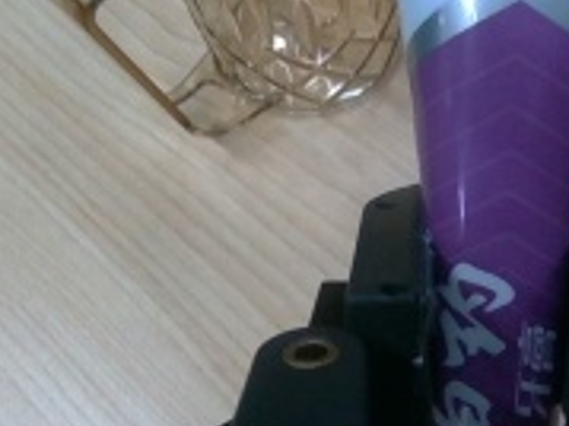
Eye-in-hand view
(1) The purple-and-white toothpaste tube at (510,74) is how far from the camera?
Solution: 68mm.
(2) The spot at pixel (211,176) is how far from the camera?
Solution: 243mm.
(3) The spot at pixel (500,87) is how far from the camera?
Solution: 69mm.
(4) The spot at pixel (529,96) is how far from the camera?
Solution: 69mm.
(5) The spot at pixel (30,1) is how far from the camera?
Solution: 290mm.
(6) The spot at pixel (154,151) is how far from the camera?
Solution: 251mm.
